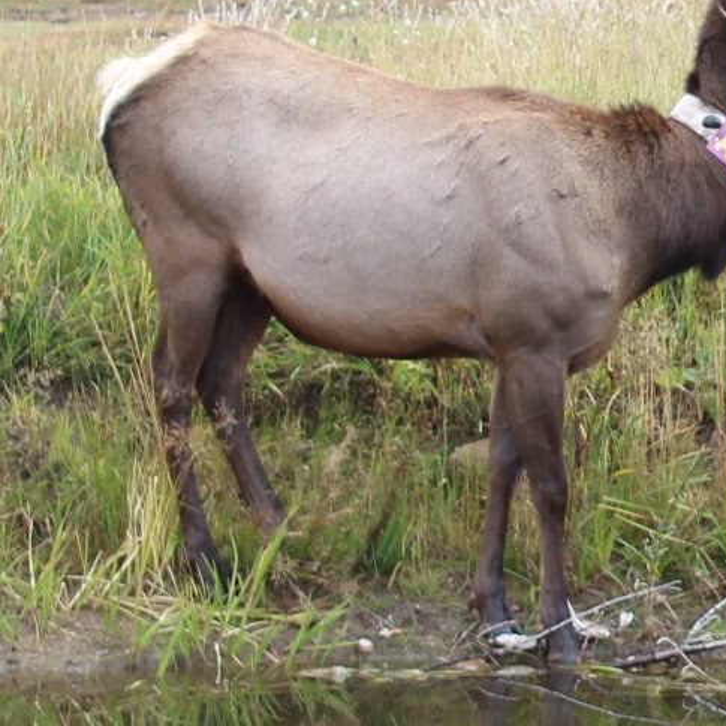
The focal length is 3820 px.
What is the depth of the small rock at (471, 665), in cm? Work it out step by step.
Edge pixels: (454, 669), (488, 663)
Physical size ≈ 11.6 cm
Apparent size = √((488 - 454)² + (669 - 663)²) = 35 px
Depth = focal length · physical size / apparent size = 3820 · 11.6 / 35 = 1266.1 cm
